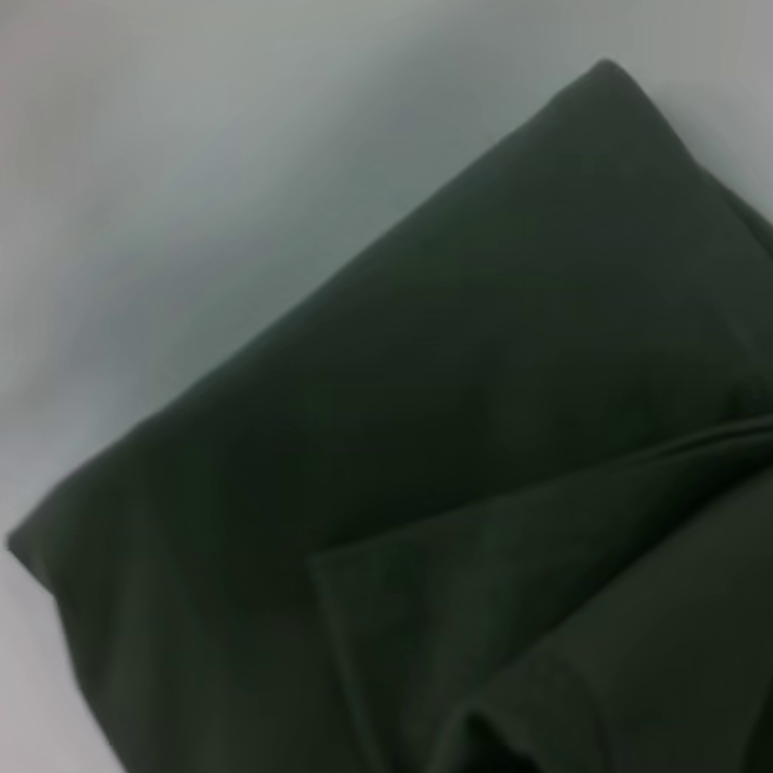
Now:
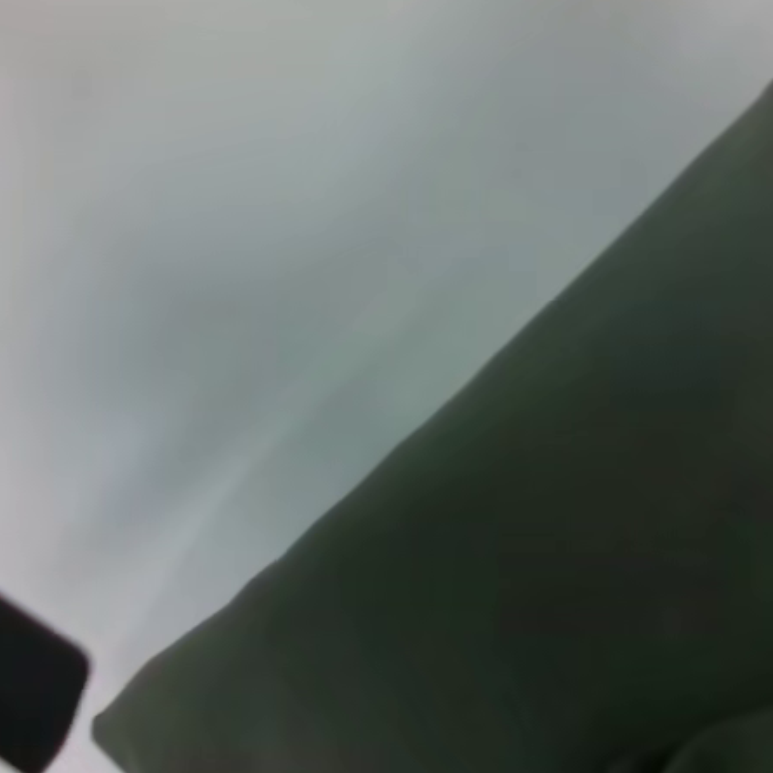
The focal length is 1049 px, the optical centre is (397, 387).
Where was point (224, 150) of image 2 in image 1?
[156, 116]
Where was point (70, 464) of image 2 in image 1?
[6, 346]
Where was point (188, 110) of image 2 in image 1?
[131, 84]
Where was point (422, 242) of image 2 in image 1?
[298, 195]
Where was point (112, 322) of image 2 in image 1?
[53, 239]
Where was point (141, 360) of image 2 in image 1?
[72, 269]
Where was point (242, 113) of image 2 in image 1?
[172, 90]
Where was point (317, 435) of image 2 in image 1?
[202, 333]
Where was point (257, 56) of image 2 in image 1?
[189, 49]
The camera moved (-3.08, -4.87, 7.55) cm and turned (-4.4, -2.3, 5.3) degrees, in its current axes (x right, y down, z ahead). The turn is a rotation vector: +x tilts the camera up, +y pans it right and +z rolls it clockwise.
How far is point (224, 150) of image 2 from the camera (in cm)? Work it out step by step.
Match in image 1: (156, 116)
Lens distortion: small
Corrected for the turn = (156, 116) rotated by (4.4, 2.3, -5.3) degrees = (167, 53)
Disparity in y = 53 - 150 = -97 px
Pixels from centre = 53 - 387 = -334 px
Depth = (focal length * move down - pixels from centre * move ahead) / disparity = (1049 * (-4.87) - (-334) * 7.55) / (-97) = (-5108.63 - (-2521.7)) / (-97) = -2586.93 / (-97) = 26.7 cm
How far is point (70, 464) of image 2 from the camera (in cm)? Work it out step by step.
Match in image 1: (6, 346)
Lens distortion: small
Corrected for the turn = (6, 346) rotated by (4.4, 2.3, -5.3) degrees = (46, 300)
Disparity in y = 300 - 464 = -164 px
Pixels from centre = 300 - 387 = -87 px
Depth = (focal length * move down - pixels from centre * move ahead) / disparity = (1049 * (-4.87) - (-87) * 7.55) / (-164) = (-5108.63 - (-656.85)) / (-164) = -4451.78 / (-164) = 27.1 cm
